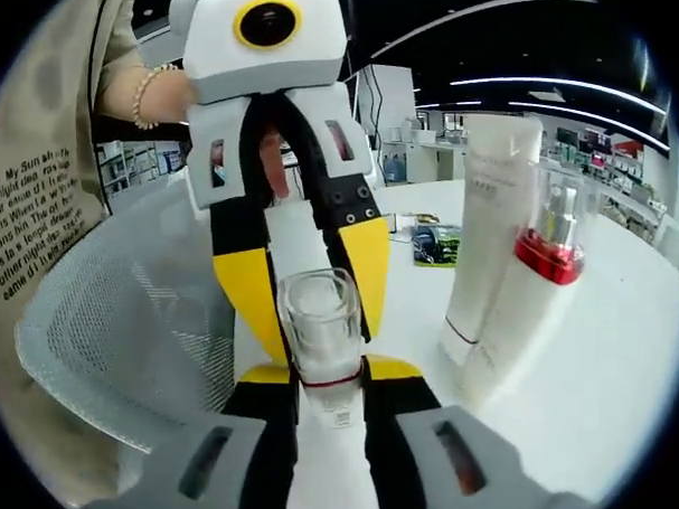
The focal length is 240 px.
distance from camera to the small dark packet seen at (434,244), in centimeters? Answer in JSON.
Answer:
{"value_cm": 35.4}
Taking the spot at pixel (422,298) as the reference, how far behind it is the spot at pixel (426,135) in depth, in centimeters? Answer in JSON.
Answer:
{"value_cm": 301.5}
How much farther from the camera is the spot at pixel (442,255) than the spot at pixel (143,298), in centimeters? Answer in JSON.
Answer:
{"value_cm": 14.1}
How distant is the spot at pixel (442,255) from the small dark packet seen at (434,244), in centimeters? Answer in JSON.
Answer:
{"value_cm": 3.6}
